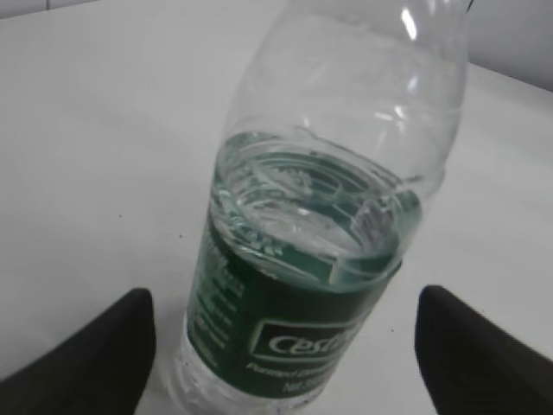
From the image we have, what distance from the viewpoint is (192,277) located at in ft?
0.617

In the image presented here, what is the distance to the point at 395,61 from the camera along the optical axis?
1.810 ft

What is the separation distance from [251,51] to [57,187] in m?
0.309

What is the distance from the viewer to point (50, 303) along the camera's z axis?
158 mm

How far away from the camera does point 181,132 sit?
29.1 cm

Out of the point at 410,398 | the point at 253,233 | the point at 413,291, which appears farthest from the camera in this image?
the point at 413,291

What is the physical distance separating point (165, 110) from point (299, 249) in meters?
0.240

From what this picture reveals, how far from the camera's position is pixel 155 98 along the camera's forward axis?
320 mm

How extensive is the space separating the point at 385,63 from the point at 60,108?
40.0 centimetres

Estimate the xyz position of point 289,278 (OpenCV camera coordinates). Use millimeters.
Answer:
(3, 20, 102)

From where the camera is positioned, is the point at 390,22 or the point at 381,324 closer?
the point at 381,324

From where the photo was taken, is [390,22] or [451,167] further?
[390,22]

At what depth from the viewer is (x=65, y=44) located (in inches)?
13.35

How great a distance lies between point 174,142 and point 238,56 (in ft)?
0.649

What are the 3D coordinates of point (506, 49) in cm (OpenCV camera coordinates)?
(35.7, -22.3, 66.6)

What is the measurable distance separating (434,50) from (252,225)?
26.40 inches

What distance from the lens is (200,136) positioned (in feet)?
0.956

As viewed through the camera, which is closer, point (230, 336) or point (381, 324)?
point (230, 336)

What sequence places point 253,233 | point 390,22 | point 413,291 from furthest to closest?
point 390,22 → point 413,291 → point 253,233

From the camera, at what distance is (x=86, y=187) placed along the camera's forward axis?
21.4 centimetres

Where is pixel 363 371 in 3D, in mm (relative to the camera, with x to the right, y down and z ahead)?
(35, 71, 171)

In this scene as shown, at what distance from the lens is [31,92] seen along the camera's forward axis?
0.266 meters

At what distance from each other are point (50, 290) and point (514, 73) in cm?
73.2
